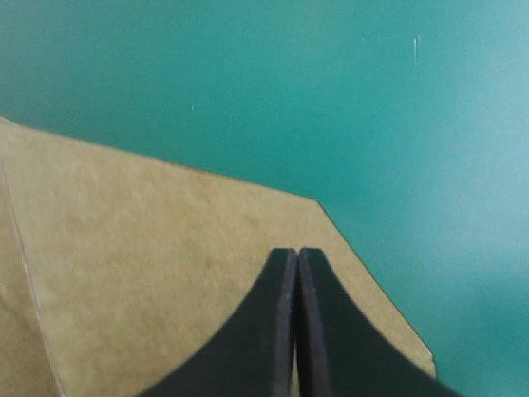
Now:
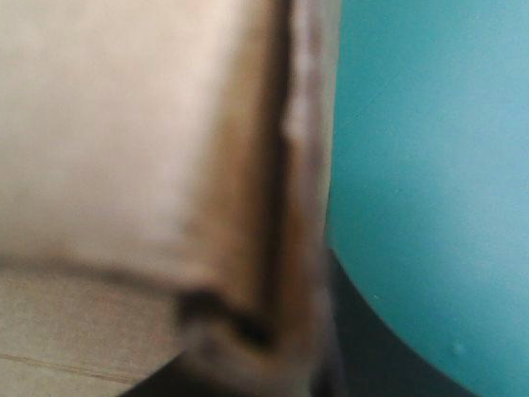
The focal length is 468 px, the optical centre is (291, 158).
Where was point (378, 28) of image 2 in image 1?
[287, 103]
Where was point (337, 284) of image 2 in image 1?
on the gripper
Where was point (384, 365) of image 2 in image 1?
on the gripper
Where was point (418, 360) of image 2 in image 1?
on the gripper
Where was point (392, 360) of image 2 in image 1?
on the gripper
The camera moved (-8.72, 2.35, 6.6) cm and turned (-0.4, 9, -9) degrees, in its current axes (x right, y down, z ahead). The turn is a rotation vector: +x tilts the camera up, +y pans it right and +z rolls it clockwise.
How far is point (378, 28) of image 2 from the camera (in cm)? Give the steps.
Match in image 1: (287, 103)
Lens distortion: small
With the camera's turn undone = (287, 103) rotated by (0.4, -9, 9) degrees = (222, 93)
Parallax in x = 222 - 378 = -156 px
Pixels from centre = 222 - 291 = -69 px
Depth = (focal length · move right - pixels from centre · move ahead) / parallax = (468 · (-8.72) - (-69) · 6.6) / (-156) = (-4080.96 - (-455.4)) / (-156) = -3625.56 / (-156) = 23.2 cm
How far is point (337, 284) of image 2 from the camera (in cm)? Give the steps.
Match in image 1: it moves with the camera, so can't triangulate
Depth by eye ≈ 9.8 cm
